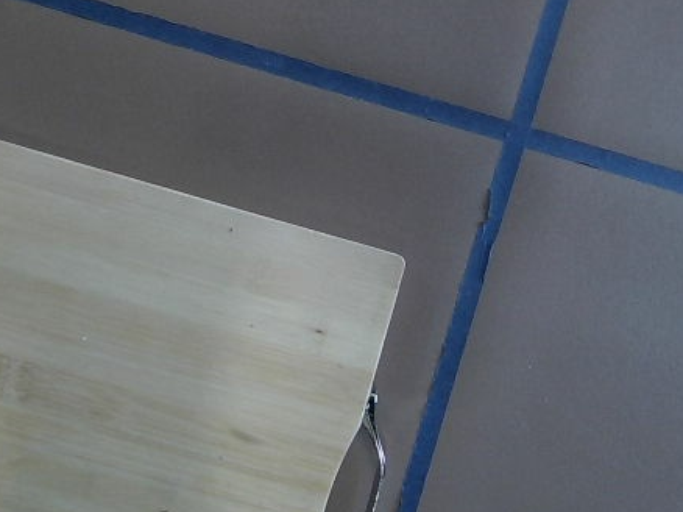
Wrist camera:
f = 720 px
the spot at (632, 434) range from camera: 37 centimeters
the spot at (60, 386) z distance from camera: 33 centimeters
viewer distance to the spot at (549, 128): 36 centimeters
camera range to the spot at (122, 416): 33 centimeters
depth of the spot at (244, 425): 34 centimeters
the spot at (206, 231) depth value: 33 centimeters
